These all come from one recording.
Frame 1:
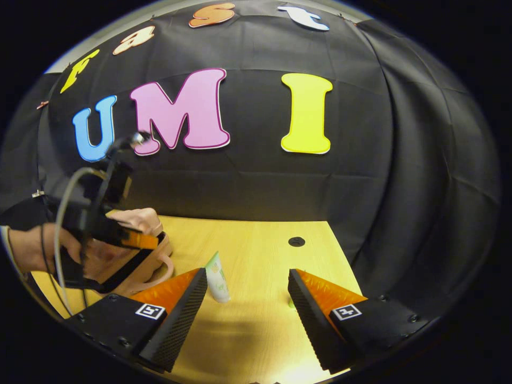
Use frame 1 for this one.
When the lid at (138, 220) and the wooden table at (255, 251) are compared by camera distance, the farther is the wooden table.
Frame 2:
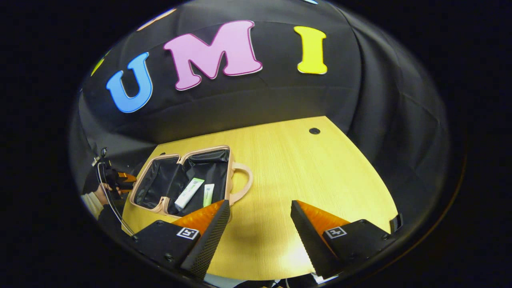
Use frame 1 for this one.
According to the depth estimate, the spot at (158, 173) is 55.2 cm from the camera.
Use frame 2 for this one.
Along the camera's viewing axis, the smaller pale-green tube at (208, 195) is 37.3 cm out.
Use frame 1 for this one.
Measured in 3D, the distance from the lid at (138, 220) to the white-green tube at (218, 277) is 25.2 cm.
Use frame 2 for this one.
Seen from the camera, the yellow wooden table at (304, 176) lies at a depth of 39.7 cm.
